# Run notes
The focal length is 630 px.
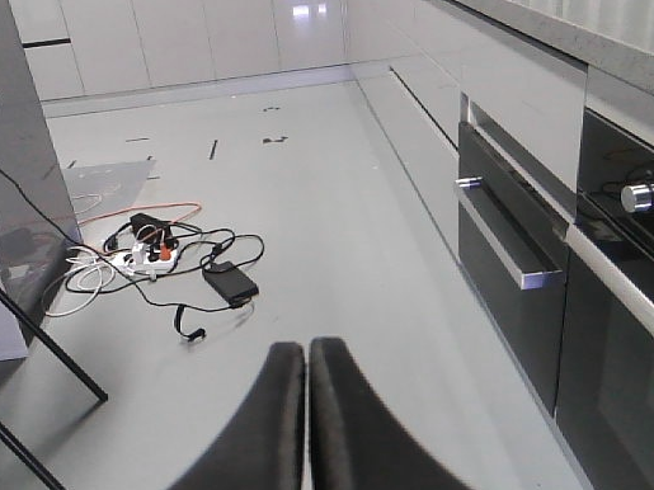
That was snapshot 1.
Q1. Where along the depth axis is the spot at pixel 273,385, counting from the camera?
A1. The camera sees the spot at pixel 273,385 at a depth of 0.10 meters.

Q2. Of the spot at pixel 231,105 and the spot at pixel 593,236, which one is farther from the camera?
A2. Of the spot at pixel 593,236 and the spot at pixel 231,105, the more distant from the viewpoint is the spot at pixel 231,105.

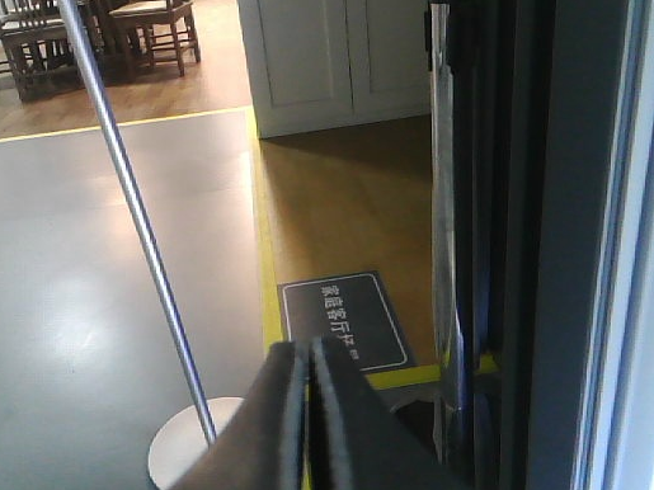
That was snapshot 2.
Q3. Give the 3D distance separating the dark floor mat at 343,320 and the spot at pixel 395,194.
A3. A straight line from the dark floor mat at 343,320 to the spot at pixel 395,194 would be 0.81 meters long.

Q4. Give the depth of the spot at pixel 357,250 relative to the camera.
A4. From the viewpoint of this photo, the spot at pixel 357,250 is 2.05 meters away.

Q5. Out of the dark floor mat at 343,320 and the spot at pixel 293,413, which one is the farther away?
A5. Of the dark floor mat at 343,320 and the spot at pixel 293,413, the one farther from the camera is the dark floor mat at 343,320.

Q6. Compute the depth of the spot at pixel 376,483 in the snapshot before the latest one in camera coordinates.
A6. Relative to the camera, the spot at pixel 376,483 in the snapshot before the latest one sits at a depth of 0.07 meters.

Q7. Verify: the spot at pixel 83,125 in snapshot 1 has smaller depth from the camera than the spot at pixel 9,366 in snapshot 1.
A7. No

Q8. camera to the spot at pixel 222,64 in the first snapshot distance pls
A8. Relative to the camera, the spot at pixel 222,64 in the first snapshot sits at a depth of 3.68 meters.

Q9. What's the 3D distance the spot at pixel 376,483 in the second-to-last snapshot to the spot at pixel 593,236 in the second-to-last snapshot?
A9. The 3D distance between the spot at pixel 376,483 in the second-to-last snapshot and the spot at pixel 593,236 in the second-to-last snapshot comes to 0.85 meters.

